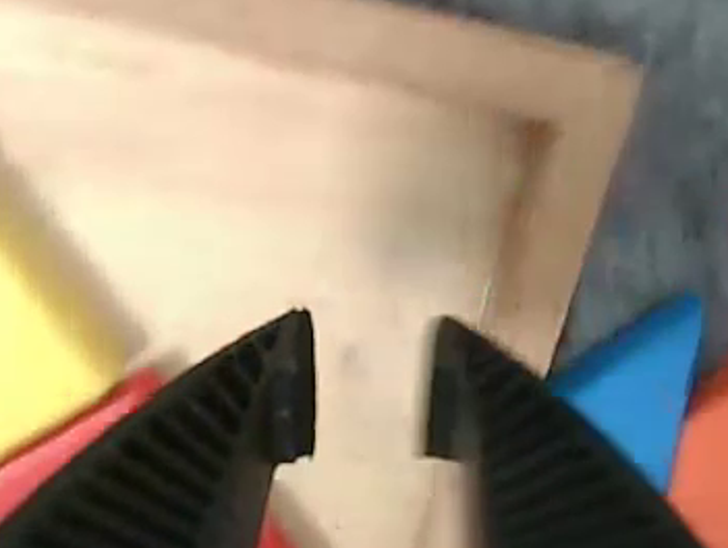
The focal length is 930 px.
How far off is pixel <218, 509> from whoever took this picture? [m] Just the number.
0.096
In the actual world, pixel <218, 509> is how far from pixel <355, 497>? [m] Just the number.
0.069
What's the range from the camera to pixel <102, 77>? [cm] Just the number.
13.4
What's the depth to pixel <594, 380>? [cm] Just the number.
14.5
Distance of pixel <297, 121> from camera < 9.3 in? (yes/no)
Yes.
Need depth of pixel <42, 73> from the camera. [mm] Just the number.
134
